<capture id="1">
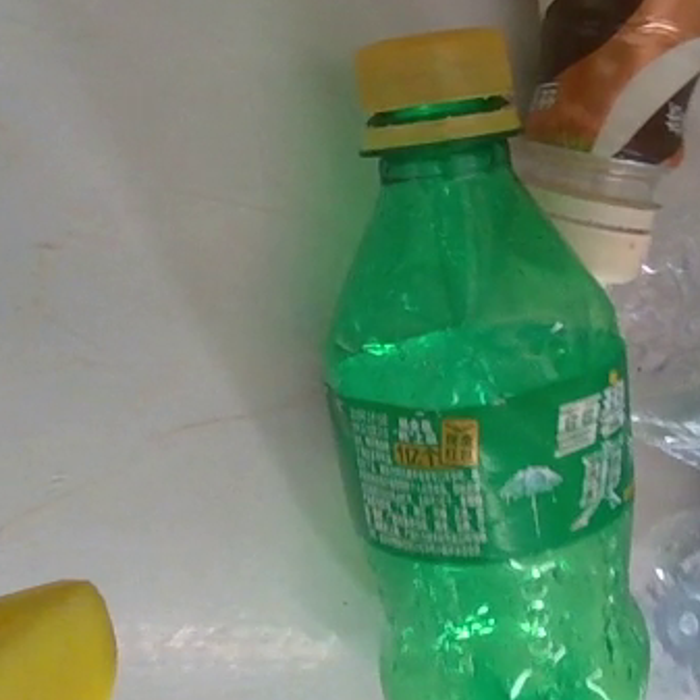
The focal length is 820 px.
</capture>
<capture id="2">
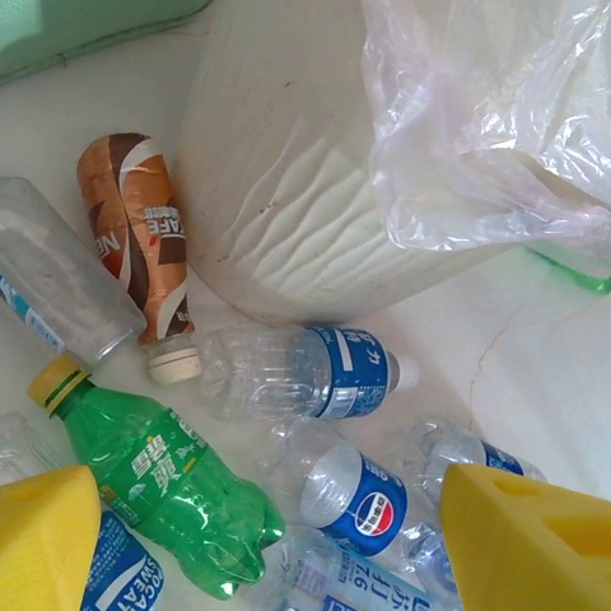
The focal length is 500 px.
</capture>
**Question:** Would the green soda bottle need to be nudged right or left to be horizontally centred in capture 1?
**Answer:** Left.

